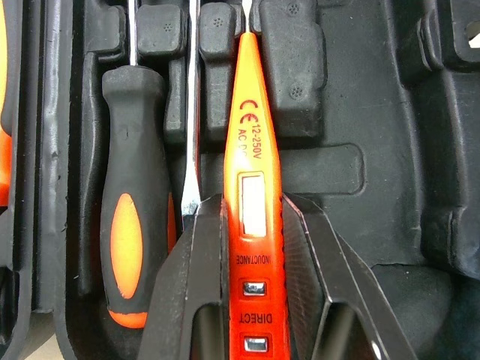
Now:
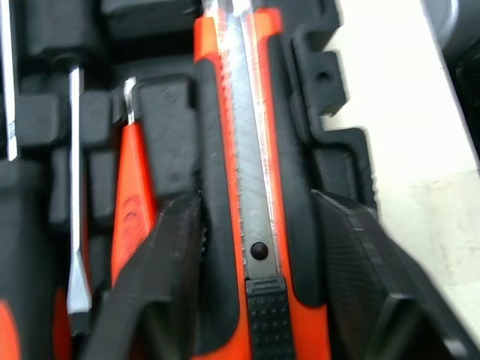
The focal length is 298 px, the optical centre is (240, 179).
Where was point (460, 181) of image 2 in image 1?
out of view
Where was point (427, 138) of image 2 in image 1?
out of view
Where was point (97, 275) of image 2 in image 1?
[213, 186]
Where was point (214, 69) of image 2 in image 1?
out of view
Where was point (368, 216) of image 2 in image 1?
on the gripper
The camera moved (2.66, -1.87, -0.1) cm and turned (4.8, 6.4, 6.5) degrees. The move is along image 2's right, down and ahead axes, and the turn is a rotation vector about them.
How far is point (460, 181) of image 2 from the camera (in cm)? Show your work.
Match in image 1: out of view, so can't triangulate
Depth ≈ 12.9 cm
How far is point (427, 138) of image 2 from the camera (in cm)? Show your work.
Match in image 1: out of view, so can't triangulate
Depth ≈ 13.3 cm
